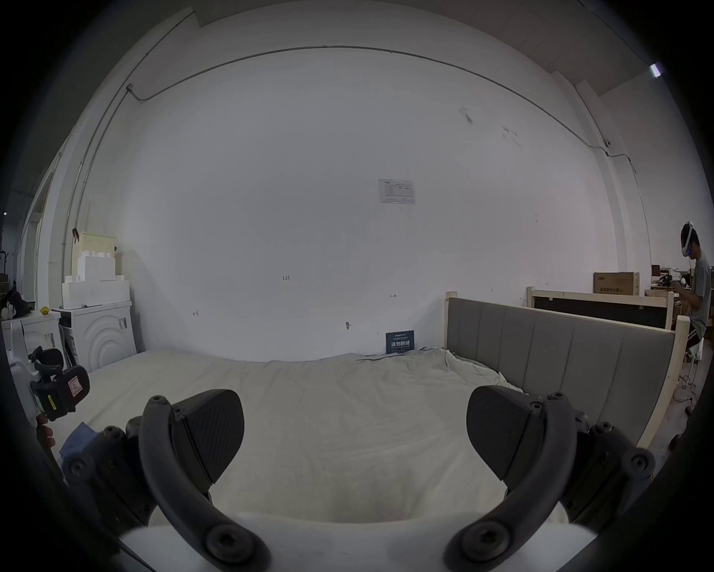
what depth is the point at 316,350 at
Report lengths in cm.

118.2cm.

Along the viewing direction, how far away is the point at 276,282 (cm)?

115.1cm.

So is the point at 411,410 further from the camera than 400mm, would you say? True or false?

True.

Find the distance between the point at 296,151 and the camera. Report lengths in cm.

113.5cm.

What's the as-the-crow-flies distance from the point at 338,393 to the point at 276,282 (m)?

0.715m.

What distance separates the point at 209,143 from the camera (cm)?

104.9cm.

